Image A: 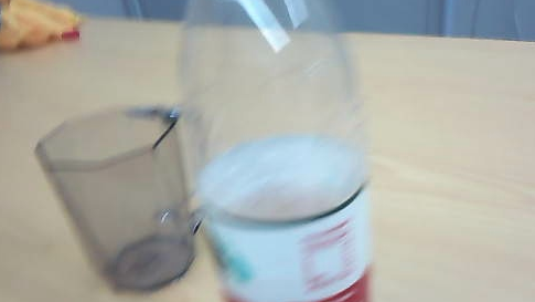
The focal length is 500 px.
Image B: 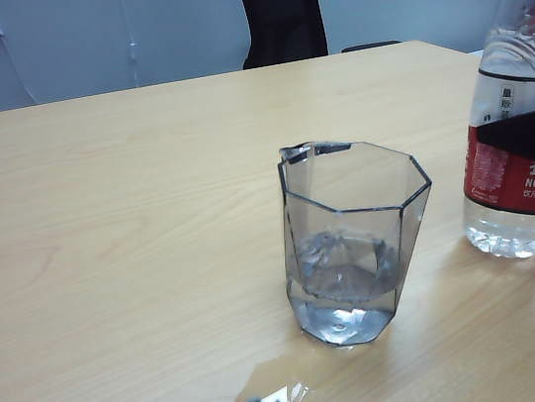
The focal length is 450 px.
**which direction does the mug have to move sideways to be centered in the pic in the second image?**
left

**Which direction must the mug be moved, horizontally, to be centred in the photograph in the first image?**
right

